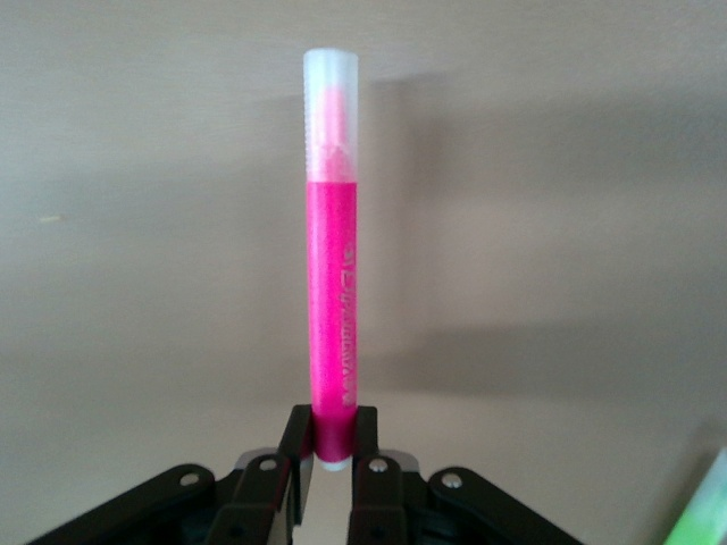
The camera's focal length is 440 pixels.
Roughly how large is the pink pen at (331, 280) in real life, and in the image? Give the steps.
Physical size ~ 12.8 cm
Edges: (331, 49), (331, 469)
Size in the image = 469 - 49 = 420 px
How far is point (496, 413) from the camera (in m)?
0.201
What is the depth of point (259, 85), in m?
0.170
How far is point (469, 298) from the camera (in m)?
0.184
